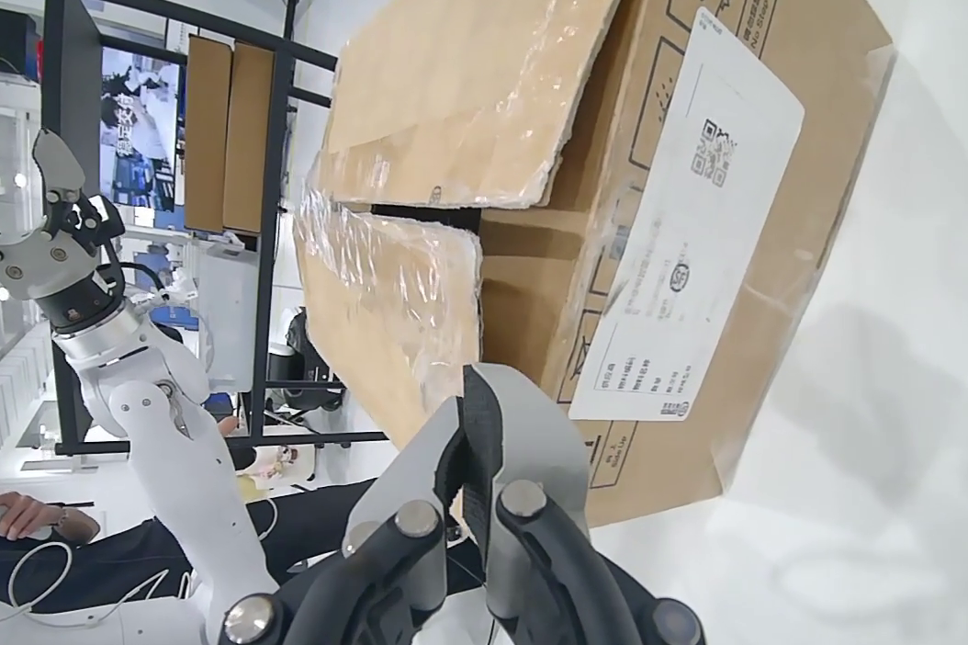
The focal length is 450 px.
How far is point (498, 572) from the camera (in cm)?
8.6
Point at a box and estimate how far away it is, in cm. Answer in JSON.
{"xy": [494, 118], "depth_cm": 15.3}
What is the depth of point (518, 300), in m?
0.160
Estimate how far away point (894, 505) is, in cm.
19.1
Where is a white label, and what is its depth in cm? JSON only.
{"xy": [693, 239], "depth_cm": 16.1}
